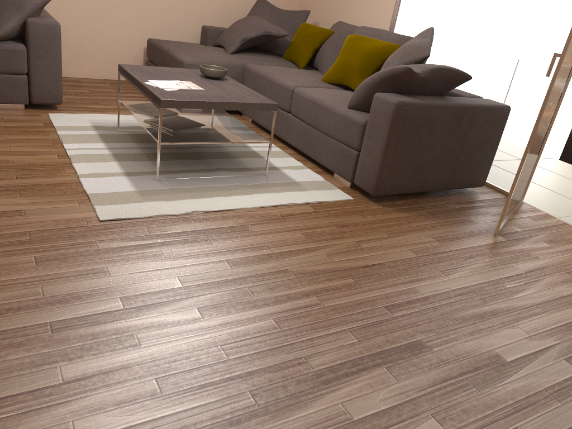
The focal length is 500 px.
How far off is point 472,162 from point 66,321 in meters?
3.23

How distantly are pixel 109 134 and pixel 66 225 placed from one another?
1.61m

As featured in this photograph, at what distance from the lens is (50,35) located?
13.6 ft

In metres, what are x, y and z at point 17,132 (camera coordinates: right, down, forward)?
(-2.05, -0.62, 3.77)

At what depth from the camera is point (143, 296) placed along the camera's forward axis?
2.17m

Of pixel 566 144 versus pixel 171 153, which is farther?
pixel 566 144

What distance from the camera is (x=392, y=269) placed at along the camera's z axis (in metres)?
2.76

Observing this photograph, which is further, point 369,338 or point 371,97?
point 371,97

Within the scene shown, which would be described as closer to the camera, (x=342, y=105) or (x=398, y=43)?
(x=342, y=105)

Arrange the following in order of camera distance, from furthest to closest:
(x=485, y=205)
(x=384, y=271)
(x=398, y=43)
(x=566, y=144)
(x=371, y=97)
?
(x=566, y=144), (x=398, y=43), (x=485, y=205), (x=371, y=97), (x=384, y=271)

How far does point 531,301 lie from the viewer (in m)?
2.68

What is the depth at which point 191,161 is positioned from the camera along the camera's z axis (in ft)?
12.4

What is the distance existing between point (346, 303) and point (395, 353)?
1.21 feet

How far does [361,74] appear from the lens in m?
4.41

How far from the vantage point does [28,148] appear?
3510 mm

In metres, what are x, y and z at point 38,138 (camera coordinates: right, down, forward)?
(-1.86, -0.57, 3.72)

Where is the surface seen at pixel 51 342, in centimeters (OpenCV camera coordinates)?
(-87, 47, 183)

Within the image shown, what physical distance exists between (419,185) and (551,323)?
1514 millimetres

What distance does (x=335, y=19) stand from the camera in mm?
6065

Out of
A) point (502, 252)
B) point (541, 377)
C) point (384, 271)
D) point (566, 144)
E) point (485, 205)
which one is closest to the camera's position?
point (541, 377)

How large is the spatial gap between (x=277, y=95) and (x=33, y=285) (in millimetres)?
2994

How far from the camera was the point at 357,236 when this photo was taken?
121 inches

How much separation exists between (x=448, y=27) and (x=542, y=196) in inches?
71.0
